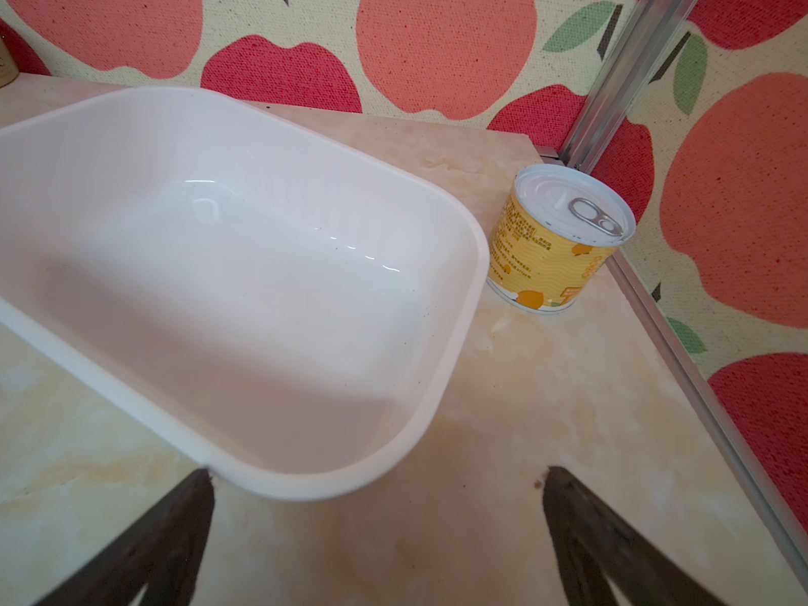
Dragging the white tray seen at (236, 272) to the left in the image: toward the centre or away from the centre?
away from the centre
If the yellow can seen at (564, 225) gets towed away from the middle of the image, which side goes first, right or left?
right
